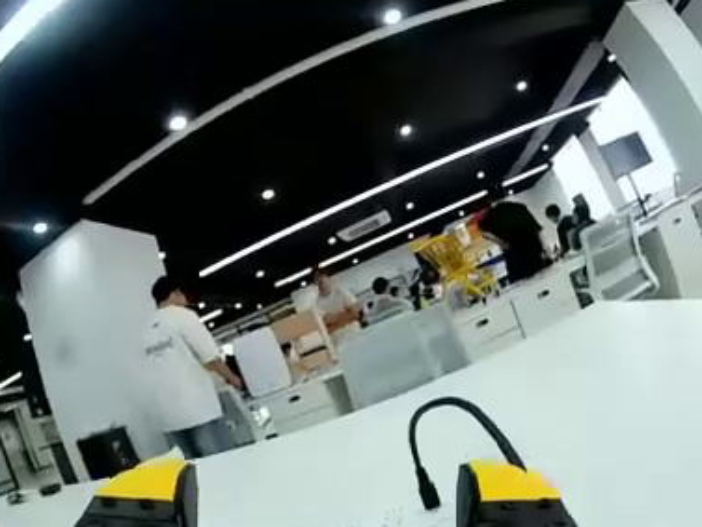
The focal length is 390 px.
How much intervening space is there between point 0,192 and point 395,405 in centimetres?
340.8

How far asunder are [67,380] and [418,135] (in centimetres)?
450.0

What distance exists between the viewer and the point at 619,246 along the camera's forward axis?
2.018m

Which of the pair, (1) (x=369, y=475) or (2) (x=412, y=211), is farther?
(2) (x=412, y=211)

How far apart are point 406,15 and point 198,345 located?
2.726m

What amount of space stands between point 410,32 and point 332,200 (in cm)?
275.5

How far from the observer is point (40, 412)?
2418mm

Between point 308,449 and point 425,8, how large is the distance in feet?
10.194

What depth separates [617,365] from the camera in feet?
1.404

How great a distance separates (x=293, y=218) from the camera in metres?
5.421

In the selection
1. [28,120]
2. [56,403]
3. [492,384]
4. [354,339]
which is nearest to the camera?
[492,384]

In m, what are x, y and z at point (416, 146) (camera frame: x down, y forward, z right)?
(-1.502, 4.857, 0.846)

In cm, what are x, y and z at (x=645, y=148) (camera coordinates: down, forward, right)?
(-115.6, 297.5, 292.7)

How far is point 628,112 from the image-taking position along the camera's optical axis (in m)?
4.505

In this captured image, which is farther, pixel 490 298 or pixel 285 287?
pixel 285 287

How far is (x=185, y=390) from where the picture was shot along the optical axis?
193.4cm

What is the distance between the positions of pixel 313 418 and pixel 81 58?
2658mm

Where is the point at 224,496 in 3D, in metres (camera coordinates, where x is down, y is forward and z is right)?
(0.395, 0.559, -0.210)

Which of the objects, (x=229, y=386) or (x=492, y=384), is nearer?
(x=492, y=384)

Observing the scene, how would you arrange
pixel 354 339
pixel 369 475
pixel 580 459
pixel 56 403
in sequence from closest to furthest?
pixel 580 459 < pixel 369 475 < pixel 354 339 < pixel 56 403

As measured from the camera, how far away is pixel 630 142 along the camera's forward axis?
301.0 centimetres

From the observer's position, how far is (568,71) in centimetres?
411.4

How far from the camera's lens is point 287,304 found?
532.6 cm
